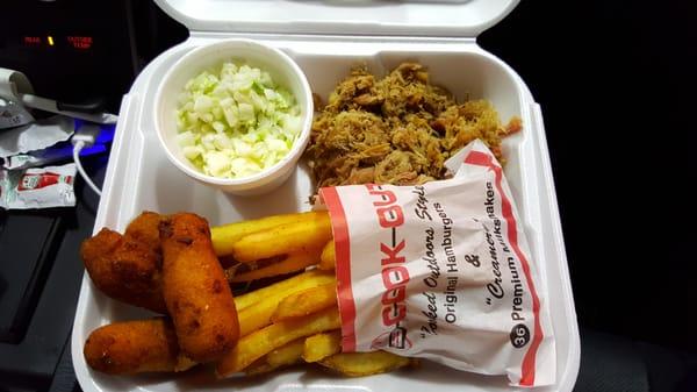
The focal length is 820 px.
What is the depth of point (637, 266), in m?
0.471
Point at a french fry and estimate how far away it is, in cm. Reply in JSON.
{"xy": [275, 339], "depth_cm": 33.7}
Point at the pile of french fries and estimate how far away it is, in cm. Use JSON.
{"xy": [290, 300], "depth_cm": 33.1}
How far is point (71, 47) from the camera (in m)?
0.411
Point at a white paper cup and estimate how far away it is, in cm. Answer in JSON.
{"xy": [217, 58], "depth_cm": 40.2}
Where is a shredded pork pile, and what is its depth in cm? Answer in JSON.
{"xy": [396, 130], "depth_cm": 39.8}
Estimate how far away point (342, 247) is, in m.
0.338
